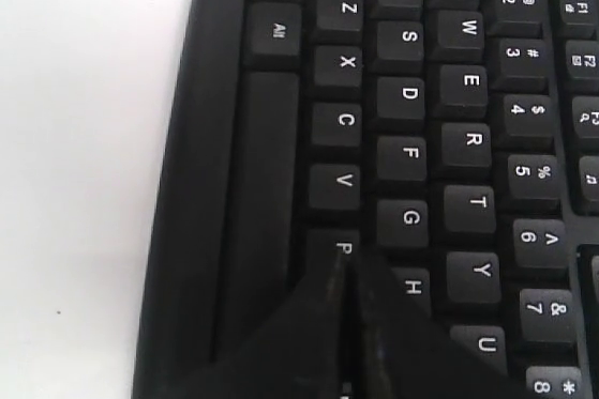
The keyboard at x=418, y=94 relative to the end effector axis, up/down, as seen from the wrist camera? Answer: 0.038 m up
Camera distance of the keyboard at x=418, y=94? Answer: roughly 0.159 m
Q: lateral offset of the keyboard at x=418, y=94 from the end effector's fingertips. Answer: 0.022 m to the right
